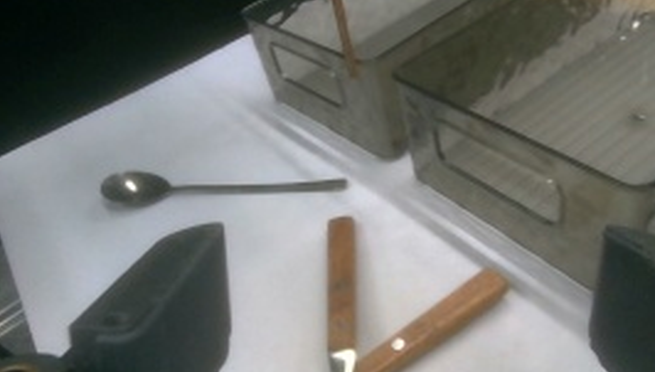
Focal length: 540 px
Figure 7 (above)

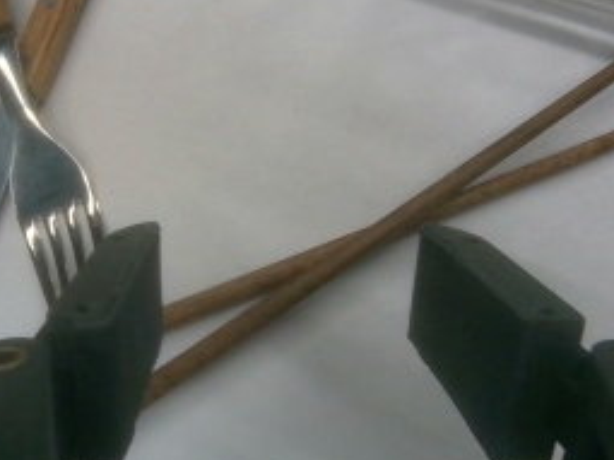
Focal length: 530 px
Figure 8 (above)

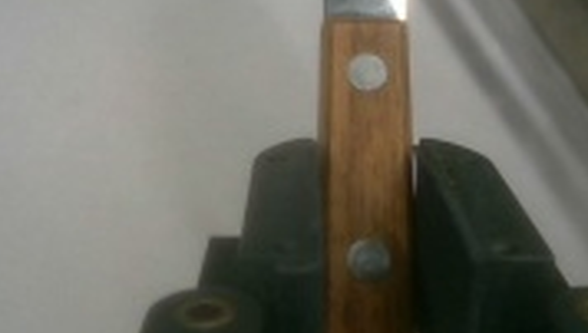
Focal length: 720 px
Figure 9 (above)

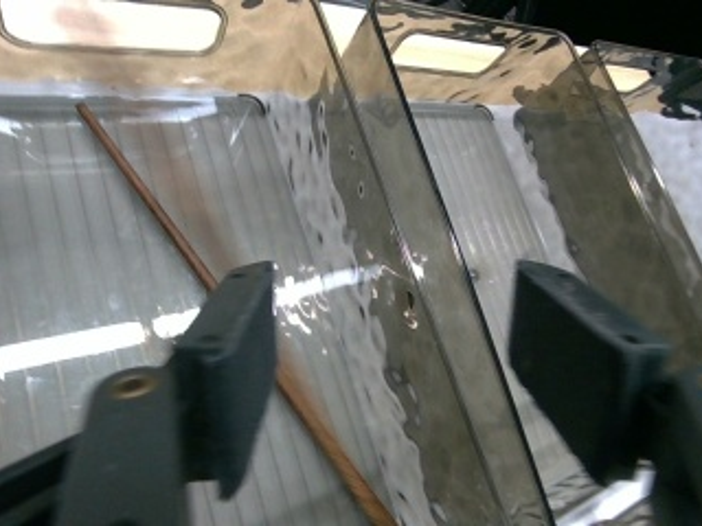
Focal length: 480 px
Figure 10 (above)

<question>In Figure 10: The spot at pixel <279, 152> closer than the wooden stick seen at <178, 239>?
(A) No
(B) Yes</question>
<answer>(A) No</answer>
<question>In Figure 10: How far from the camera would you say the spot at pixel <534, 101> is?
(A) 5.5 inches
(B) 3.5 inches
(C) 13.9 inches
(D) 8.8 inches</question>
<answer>(C) 13.9 inches</answer>
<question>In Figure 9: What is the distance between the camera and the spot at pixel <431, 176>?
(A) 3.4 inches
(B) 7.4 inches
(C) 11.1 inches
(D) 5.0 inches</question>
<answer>(A) 3.4 inches</answer>
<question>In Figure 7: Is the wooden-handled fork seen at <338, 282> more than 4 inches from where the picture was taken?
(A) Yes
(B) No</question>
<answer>(A) Yes</answer>
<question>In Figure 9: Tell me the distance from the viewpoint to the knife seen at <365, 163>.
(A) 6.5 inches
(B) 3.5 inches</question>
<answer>(B) 3.5 inches</answer>
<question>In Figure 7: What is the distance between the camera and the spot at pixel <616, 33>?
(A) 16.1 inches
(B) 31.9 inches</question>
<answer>(A) 16.1 inches</answer>
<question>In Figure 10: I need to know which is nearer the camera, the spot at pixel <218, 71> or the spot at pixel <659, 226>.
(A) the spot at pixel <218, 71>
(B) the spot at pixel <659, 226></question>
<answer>(A) the spot at pixel <218, 71></answer>
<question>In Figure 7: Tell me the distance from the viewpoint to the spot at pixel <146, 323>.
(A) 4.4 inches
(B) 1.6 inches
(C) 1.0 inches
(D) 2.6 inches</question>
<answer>(D) 2.6 inches</answer>
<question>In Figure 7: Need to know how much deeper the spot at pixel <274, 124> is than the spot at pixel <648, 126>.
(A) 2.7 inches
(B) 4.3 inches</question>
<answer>(B) 4.3 inches</answer>
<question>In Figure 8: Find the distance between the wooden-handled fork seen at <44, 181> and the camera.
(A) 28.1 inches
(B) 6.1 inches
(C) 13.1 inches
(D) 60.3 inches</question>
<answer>(B) 6.1 inches</answer>
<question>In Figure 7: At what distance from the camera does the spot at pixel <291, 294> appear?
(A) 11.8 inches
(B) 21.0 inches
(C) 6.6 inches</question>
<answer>(A) 11.8 inches</answer>
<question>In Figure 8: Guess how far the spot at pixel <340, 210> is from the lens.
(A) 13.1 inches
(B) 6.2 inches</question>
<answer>(B) 6.2 inches</answer>
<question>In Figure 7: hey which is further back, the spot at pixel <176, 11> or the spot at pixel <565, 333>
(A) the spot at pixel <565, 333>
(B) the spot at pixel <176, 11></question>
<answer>(B) the spot at pixel <176, 11></answer>
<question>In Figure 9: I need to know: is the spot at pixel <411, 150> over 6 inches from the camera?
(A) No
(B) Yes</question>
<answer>(A) No</answer>
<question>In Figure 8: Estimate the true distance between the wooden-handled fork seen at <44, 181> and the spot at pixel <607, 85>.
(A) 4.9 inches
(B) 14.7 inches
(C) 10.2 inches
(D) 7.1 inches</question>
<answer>(D) 7.1 inches</answer>
